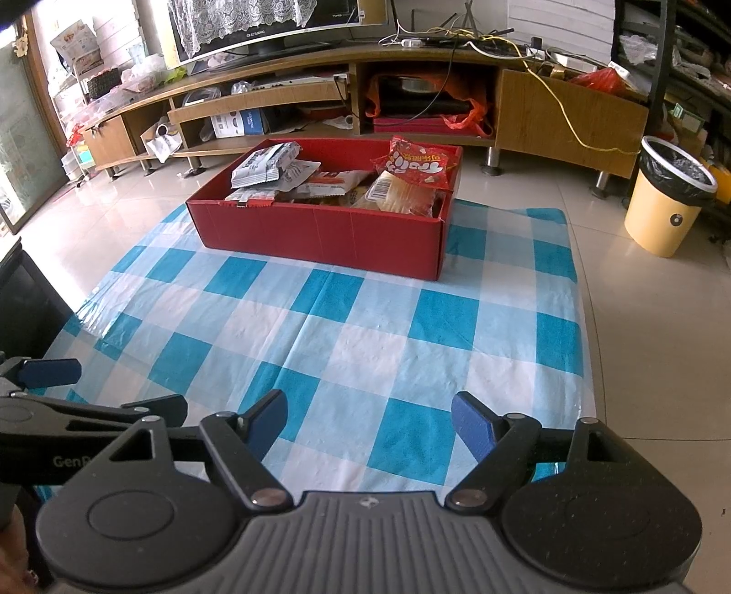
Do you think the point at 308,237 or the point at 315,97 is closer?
the point at 308,237

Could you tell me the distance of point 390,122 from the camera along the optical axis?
875 millimetres

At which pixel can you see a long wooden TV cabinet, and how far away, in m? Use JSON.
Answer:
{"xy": [320, 87], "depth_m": 0.779}

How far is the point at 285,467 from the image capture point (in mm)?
224

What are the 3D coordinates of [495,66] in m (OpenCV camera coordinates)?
(0.370, -0.734, 0.748)

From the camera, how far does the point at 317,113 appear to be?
1.04m

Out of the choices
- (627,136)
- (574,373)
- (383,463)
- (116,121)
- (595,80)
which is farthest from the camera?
(116,121)

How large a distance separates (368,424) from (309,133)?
40.31 inches

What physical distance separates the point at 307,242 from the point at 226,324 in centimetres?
11.3

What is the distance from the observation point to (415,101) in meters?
0.84

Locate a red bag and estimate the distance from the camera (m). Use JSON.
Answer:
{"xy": [418, 165], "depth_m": 0.309}

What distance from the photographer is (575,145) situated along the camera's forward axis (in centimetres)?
71.7

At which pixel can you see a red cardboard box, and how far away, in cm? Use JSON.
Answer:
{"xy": [320, 233], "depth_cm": 31.6}

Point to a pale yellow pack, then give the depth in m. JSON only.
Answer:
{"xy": [398, 194], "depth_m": 0.307}

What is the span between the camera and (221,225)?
0.34 meters

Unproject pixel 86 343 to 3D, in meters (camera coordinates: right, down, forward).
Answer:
(-0.342, 0.032, 0.307)

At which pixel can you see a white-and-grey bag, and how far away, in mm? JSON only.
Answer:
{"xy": [267, 165], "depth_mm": 312}

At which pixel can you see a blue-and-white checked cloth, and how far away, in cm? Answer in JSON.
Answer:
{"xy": [347, 338], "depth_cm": 29.0}

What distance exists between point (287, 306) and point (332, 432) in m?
0.13

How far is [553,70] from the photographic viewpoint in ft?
1.96

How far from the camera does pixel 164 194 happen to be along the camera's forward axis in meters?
1.13

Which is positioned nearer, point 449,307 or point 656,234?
point 449,307

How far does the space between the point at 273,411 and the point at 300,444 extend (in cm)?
13.0
